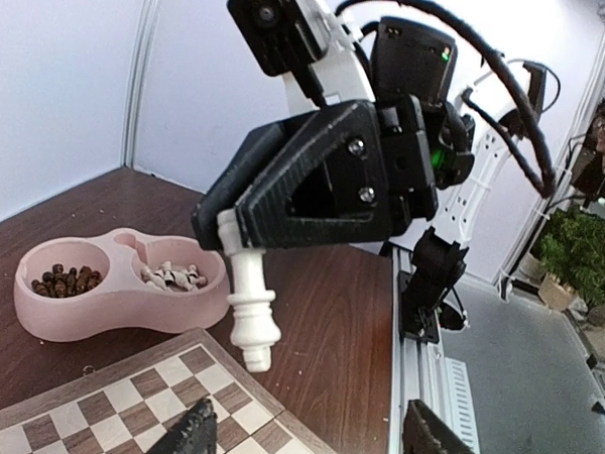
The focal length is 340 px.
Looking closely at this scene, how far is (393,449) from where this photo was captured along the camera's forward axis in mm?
313

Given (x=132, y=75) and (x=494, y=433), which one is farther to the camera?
(x=132, y=75)

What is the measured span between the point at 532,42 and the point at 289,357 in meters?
0.743

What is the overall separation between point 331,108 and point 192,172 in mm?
747

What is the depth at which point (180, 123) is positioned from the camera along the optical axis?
78.5 cm

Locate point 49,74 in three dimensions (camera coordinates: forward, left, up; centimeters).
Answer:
(49.0, 48.9, 30.2)

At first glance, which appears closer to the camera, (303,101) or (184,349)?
(303,101)

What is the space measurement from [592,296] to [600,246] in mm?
129

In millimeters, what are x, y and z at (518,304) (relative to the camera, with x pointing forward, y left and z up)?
(689, -521, -181)

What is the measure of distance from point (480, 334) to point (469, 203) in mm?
262

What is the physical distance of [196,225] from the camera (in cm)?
11.5

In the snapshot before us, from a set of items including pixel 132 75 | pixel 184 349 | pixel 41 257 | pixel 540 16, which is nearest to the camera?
pixel 184 349

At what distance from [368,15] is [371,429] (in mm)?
697

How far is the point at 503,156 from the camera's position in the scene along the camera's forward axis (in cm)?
42.7

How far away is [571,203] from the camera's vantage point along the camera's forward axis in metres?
0.648

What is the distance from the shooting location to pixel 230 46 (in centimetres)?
68.5

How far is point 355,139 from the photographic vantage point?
140 mm

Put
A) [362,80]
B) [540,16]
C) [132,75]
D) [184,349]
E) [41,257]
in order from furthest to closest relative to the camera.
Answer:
[132,75]
[540,16]
[41,257]
[184,349]
[362,80]

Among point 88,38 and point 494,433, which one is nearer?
point 494,433

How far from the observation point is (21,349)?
280 millimetres

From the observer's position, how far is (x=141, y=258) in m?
0.453

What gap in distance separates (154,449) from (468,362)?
53.2 centimetres

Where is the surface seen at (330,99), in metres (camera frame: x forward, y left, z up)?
(0.171, -0.014, 0.068)
